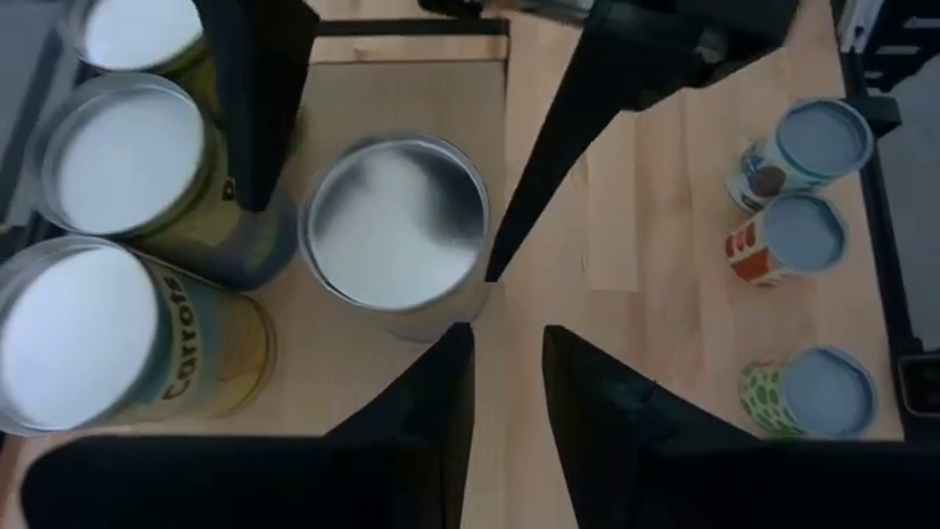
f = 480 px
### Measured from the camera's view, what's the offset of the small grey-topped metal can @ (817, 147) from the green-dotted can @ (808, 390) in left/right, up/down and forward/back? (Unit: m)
right: 0.017 meters, then up: 0.173 meters, then forward: 0.014 meters

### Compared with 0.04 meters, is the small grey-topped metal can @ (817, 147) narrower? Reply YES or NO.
NO

